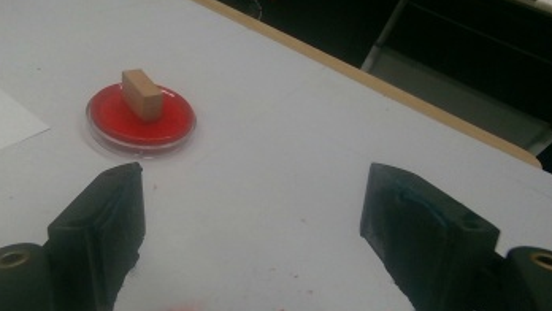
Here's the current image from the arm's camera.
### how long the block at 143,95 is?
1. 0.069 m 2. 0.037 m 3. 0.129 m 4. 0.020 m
2.

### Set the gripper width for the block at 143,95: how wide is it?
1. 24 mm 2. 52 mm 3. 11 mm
1.

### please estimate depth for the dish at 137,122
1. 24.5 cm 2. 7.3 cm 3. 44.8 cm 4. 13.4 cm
1.

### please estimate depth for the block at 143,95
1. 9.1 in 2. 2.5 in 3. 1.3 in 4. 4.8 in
1.

